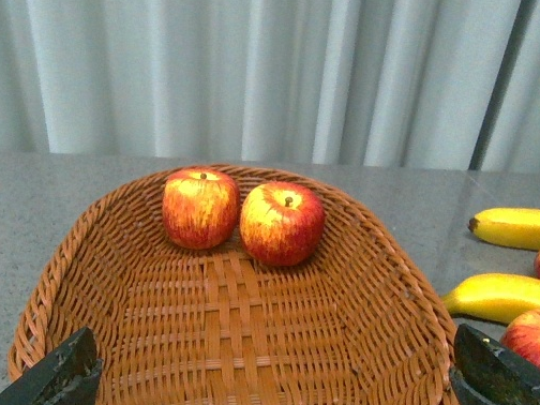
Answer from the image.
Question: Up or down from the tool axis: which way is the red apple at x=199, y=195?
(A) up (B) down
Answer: (B) down

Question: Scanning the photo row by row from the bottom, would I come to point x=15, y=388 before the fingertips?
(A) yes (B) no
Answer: (A) yes

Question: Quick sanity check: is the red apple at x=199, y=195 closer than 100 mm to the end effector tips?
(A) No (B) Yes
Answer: (A) No

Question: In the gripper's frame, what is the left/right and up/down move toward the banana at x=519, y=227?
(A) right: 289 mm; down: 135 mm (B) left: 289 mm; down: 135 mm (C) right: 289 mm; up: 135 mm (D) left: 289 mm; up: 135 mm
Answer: (A) right: 289 mm; down: 135 mm

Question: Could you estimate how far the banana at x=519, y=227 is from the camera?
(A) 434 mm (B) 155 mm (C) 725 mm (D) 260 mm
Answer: (A) 434 mm

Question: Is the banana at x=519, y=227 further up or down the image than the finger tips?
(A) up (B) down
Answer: (A) up

